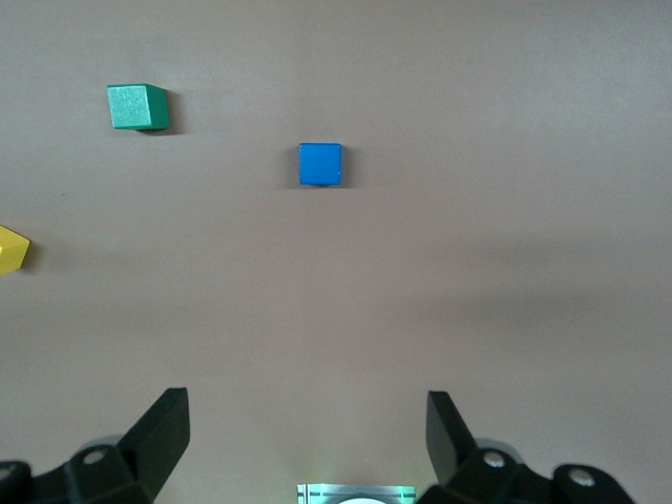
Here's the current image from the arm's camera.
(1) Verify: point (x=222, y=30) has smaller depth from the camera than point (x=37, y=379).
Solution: Yes.
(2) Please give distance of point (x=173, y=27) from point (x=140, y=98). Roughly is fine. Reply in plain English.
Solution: About 4 inches, straight-line.
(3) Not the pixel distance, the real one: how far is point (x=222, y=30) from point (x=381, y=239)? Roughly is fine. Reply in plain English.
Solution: Roughly 13 inches in a straight line.
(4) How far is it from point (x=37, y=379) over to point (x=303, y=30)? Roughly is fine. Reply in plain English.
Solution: I get 26 inches.
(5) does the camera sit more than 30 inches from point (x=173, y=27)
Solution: No.
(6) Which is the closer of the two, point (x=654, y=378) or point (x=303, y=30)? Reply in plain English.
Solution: Point (x=303, y=30) is nearer.
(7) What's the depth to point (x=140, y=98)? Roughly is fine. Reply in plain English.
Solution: Close to 19 inches.
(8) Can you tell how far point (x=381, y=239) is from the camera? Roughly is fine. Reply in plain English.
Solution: It's roughly 22 inches from the lens.
